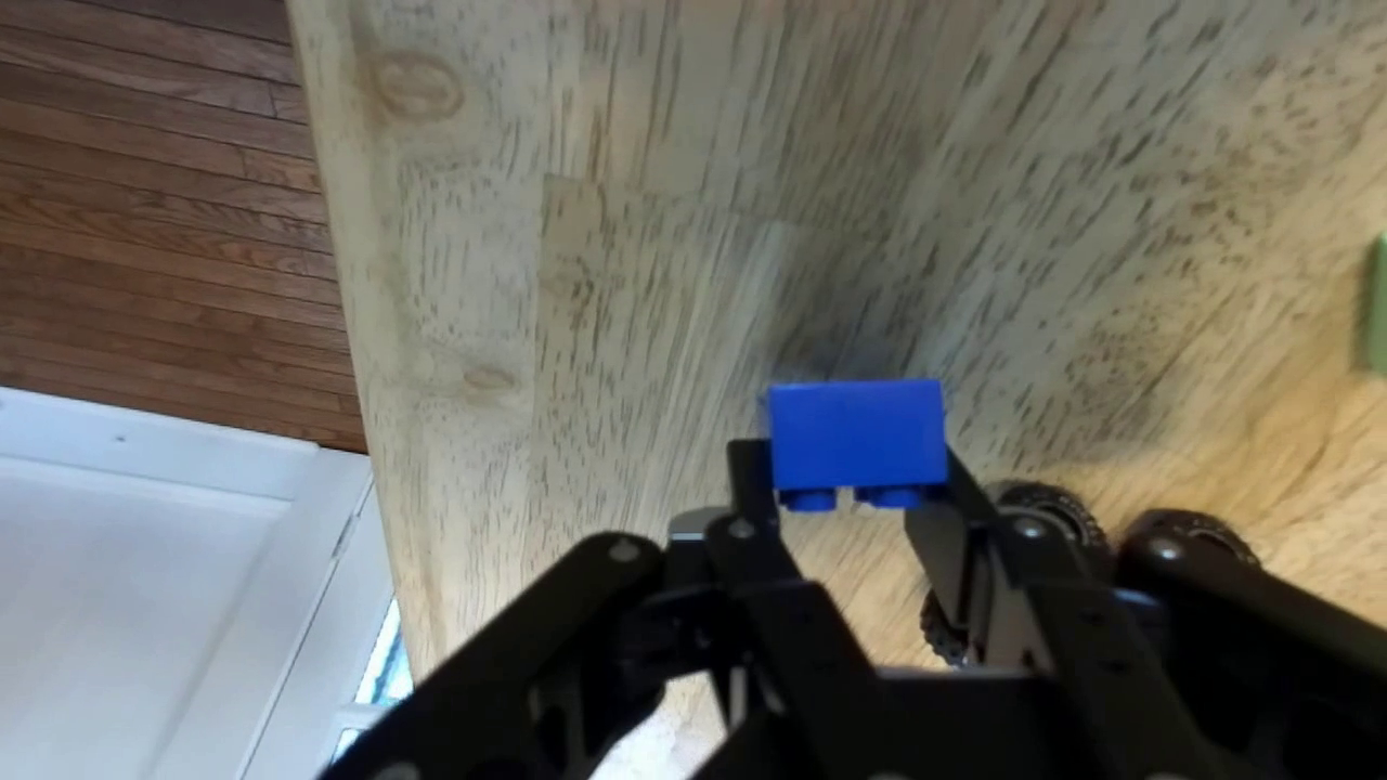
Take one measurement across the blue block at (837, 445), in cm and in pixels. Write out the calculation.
Physical size ≈ 3.2 cm
Opposite edges: (772, 448), (945, 442)
Size in the image = √((945 − 772)² + (448 − 442)²) = 173 px
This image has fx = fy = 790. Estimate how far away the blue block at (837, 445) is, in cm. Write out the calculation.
Distance = focal length × physical size / size in the image = 790 × 3.2 / 173 = 14.6 cm
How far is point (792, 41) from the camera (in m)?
0.123
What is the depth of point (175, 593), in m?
1.492
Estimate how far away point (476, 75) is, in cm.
13.0
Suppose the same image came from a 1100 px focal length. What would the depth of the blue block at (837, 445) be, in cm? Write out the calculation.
Distance = focal length × physical size / size in the image = 1100 × 3.2 / 173 = 20.3 cm
